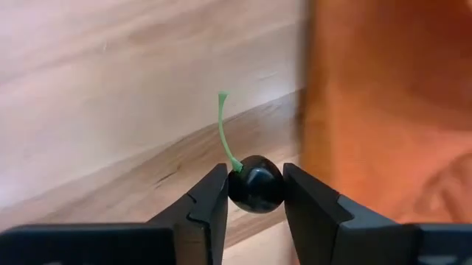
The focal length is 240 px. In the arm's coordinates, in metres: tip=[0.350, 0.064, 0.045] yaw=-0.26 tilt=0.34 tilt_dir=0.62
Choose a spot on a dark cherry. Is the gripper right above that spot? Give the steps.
Dark cherry: pixel (254, 184)
Where the gripper would land: (259, 176)
Offset right in the picture ≈ -0.005 m
Offset up in the picture ≈ 0.000 m
Picture right, in the arm's axes = (cos(yaw), sin(yaw)) = (cos(-0.26), sin(-0.26)) = (0.966, -0.257)
Picture up, in the arm's axes = (-sin(yaw), cos(yaw)) = (0.257, 0.966)
Move = offset right * picture right + offset up * picture up = -0.005 * (0.966, -0.257) + 0.000 * (0.257, 0.966) = (-0.005, 0.001) m
Target = tip + move = (0.350, 0.064) + (-0.005, 0.001) = (0.345, 0.065) m
Distance to move = sqrt((-0.005)^2 + 0.001^2) = 0.005 m
Lined up (within 0.02 m)? 0.005 < 0.02, so yes
